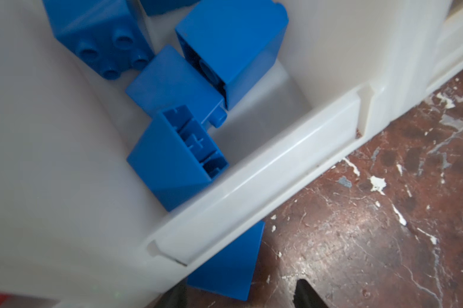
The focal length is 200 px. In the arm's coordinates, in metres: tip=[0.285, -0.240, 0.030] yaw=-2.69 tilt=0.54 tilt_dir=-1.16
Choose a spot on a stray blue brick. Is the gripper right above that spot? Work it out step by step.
Stray blue brick: at (98, 27)
Going straight down, the gripper lands at: (238, 288)
Gap right in the picture ≈ -0.058 m
Gap up in the picture ≈ 0.108 m
Picture right, in the arm's axes = (cos(yaw), sin(yaw)) = (cos(-2.69), sin(-2.69)) = (-0.900, -0.436)
Picture up, in the arm's axes = (-sin(yaw), cos(yaw)) = (0.436, -0.900)
Move = gap right · picture right + gap up · picture up = -0.058 · (-0.900, -0.436) + 0.108 · (0.436, -0.900) = (0.099, -0.072) m
Goal = tip + move = (0.285, -0.240) + (0.099, -0.072) = (0.384, -0.312) m
Distance to move = √(0.099² + (-0.072)²) = 0.122 m
Lined up (within 0.02 m)? 0.122 ≥ 0.02, so no
